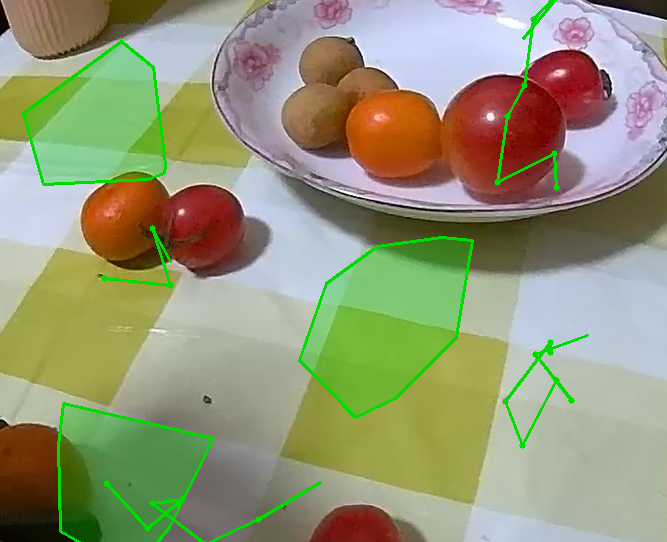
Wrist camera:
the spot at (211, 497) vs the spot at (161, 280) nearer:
spot at (211, 497)
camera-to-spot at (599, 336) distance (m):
0.204
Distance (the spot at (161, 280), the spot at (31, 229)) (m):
0.068
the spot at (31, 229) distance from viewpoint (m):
0.252
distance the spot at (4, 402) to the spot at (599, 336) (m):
0.192
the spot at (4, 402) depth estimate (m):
0.198
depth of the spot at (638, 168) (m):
0.210
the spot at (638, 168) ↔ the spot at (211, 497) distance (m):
0.170
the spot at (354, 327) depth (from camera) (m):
0.212
